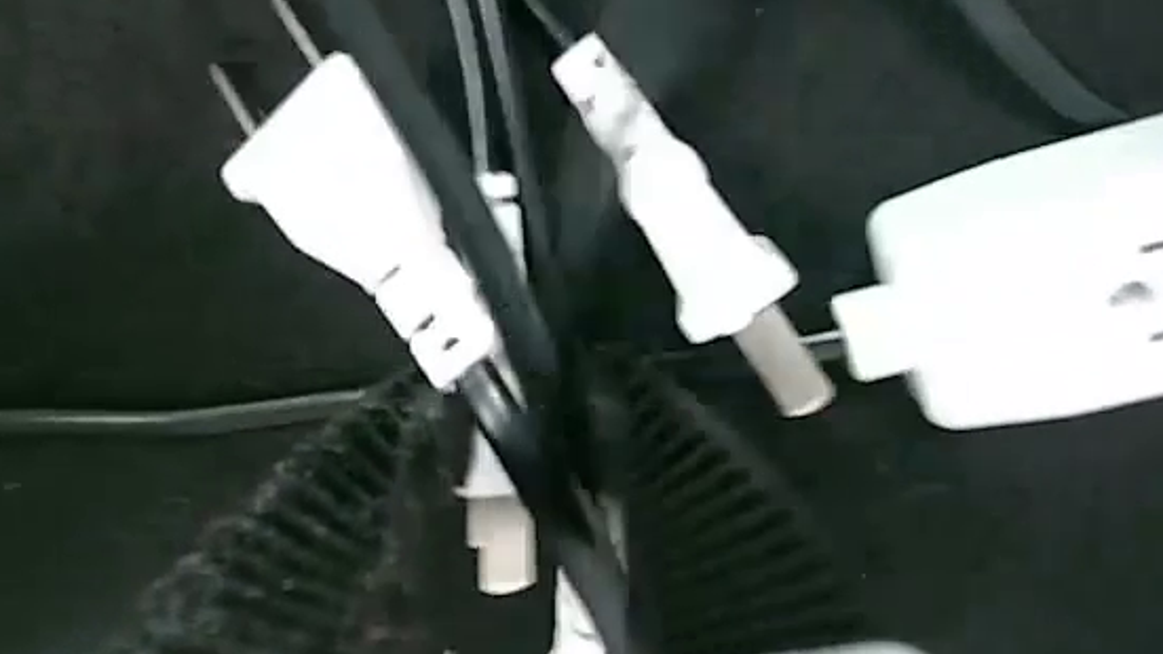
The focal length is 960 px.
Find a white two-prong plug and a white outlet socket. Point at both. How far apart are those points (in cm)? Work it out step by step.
White two-prong plug: pixel (340, 197), depth ≈ 11.1 cm
White outlet socket: pixel (1069, 273), depth ≈ 11.3 cm
Gap in the image plane ≈ 8.6 cm
Depth gap = 11.3 - 11.1 = 0.2 cm
Total distance = √(gap in the image plane² + depth gap²) = √(8.6² + 0.2²) = 8.6 cm
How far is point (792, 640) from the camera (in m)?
0.082
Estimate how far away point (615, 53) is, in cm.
12.6
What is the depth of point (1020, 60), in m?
0.127
